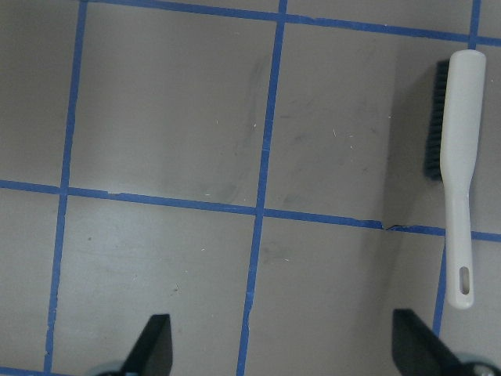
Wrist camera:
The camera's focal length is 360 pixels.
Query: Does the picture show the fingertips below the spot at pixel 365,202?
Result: Yes.
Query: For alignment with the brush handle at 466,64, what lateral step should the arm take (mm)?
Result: It's 218 millimeters to the right.
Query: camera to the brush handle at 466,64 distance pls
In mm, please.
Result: The depth is 392 millimeters.
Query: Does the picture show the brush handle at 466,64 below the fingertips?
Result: No.
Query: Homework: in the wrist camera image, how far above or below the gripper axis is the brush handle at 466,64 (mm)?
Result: Move 168 millimeters up.
